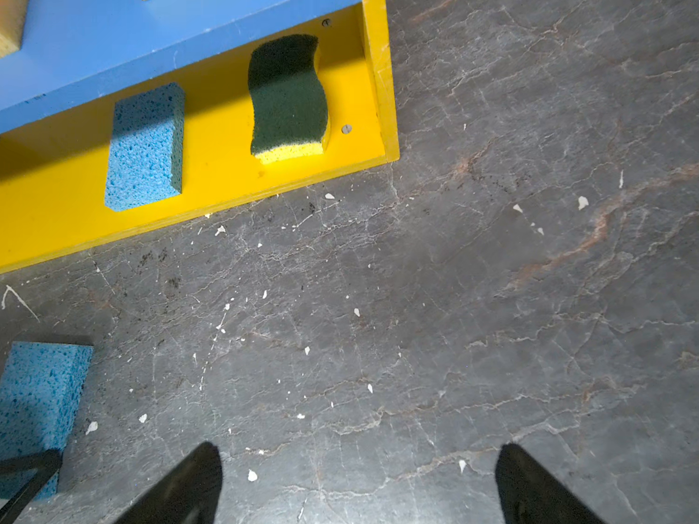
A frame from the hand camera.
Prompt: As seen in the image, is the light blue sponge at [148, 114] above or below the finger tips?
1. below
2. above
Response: 2

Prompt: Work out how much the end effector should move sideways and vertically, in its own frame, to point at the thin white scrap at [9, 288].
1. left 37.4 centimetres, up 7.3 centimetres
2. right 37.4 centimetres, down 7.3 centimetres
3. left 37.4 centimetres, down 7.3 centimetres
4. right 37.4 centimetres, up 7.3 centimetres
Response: 3

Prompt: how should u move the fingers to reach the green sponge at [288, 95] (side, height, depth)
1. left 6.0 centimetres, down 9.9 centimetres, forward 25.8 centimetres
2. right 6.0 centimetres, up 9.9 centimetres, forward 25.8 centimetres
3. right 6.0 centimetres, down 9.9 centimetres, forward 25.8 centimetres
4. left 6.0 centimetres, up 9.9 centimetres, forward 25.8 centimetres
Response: 4

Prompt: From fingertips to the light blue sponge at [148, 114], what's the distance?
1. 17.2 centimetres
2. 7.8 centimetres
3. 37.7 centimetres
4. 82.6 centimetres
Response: 3

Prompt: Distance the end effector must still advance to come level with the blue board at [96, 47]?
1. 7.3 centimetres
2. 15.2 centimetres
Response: 2

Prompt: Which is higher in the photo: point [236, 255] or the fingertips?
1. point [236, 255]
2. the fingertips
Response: 1

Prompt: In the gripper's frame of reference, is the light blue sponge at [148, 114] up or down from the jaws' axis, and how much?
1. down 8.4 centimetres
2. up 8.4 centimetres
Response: 2

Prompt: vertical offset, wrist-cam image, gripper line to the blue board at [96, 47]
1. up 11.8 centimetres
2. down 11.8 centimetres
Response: 1

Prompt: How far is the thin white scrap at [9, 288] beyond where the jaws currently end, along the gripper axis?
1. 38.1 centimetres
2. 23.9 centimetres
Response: 2

